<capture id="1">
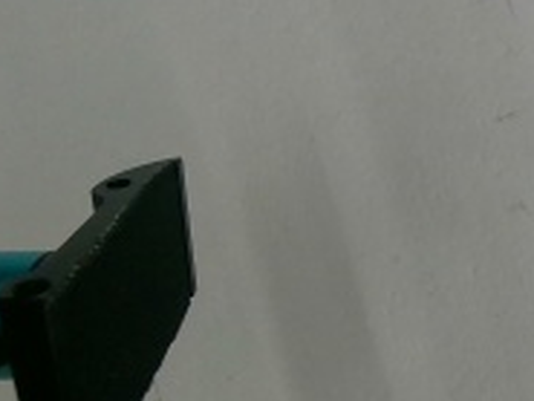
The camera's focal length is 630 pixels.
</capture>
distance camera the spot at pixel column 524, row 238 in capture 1 roughly 18.2 centimeters
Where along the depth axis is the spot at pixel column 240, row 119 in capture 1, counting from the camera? roughly 18.6 centimeters
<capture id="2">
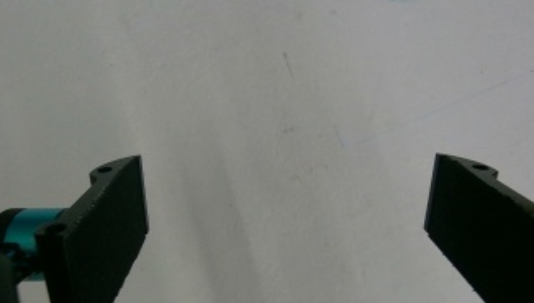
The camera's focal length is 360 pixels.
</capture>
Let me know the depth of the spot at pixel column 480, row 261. roughly 8.4 centimeters
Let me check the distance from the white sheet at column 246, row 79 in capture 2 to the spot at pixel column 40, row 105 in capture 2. roughly 11.4 centimeters
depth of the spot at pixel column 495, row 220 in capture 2 roughly 8.0 centimeters
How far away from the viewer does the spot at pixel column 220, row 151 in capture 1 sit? roughly 18.6 centimeters
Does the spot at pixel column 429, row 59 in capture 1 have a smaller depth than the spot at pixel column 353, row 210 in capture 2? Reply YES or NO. YES
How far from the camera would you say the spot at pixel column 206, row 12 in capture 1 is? roughly 18.7 centimeters
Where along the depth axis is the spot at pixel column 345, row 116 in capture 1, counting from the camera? roughly 18.5 centimeters
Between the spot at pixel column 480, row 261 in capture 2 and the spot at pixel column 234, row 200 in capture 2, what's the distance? roughly 13.4 centimeters
